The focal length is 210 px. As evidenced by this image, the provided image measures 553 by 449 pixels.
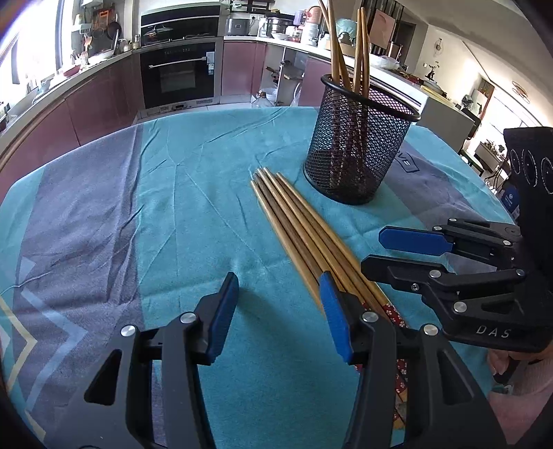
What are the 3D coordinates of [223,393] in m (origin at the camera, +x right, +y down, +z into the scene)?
(-0.029, 0.091, 0.083)

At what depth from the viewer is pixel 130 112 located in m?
1.420

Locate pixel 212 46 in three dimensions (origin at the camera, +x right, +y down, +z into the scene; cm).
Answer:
(-62.5, -168.1, 143.0)

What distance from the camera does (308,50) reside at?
0.938 metres

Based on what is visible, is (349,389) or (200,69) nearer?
(349,389)

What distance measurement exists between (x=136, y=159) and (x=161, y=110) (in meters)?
2.193

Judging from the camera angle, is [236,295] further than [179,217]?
No

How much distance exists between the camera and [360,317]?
7.5 cm

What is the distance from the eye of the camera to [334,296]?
0.094 meters

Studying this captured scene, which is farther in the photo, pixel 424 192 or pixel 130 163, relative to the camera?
pixel 424 192

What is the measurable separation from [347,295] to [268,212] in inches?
3.67

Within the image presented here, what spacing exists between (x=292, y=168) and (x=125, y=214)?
162mm

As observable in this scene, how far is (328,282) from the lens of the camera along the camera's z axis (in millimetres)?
108

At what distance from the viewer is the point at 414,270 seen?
0.103 metres

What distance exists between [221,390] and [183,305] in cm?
5.5

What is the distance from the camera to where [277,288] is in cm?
12.9

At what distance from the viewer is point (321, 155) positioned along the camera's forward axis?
17.4 cm
